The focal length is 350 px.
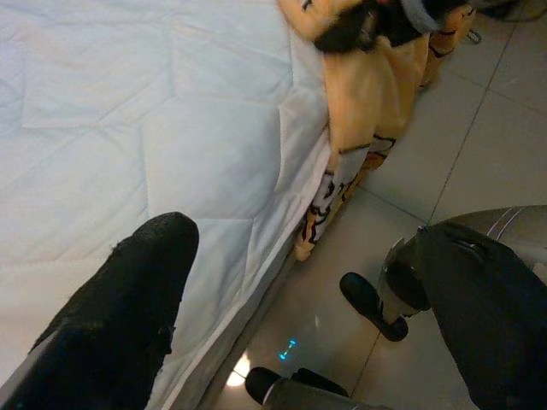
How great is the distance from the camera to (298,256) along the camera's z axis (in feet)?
1.643

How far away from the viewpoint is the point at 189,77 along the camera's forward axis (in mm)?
301

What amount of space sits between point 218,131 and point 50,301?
174mm

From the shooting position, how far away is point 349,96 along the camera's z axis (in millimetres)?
357

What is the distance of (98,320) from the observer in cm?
5.9

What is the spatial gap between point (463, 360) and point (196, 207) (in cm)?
22.8

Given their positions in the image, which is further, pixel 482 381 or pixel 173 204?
pixel 173 204

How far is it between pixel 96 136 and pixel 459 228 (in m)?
0.270

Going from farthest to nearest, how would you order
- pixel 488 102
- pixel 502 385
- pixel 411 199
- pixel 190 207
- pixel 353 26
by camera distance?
pixel 488 102 > pixel 411 199 > pixel 353 26 > pixel 190 207 > pixel 502 385

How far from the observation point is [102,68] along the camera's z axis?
0.972 feet

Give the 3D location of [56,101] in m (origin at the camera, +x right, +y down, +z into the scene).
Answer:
(-0.179, -0.085, 0.282)

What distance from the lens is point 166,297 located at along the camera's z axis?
78 mm

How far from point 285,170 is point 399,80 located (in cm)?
19.6

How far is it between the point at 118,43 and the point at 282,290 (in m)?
0.640

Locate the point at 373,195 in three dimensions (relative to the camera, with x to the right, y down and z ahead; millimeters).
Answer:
(253, -28, 913)

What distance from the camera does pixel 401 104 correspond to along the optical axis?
439 mm

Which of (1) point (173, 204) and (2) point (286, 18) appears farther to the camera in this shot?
(2) point (286, 18)

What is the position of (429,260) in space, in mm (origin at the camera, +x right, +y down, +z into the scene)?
(41, 15, 95)

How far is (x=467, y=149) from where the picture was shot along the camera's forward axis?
976 millimetres

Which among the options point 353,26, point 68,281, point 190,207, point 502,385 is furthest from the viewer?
point 353,26

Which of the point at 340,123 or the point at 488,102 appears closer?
the point at 340,123

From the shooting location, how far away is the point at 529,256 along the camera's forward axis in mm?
309

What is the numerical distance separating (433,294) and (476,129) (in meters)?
1.084
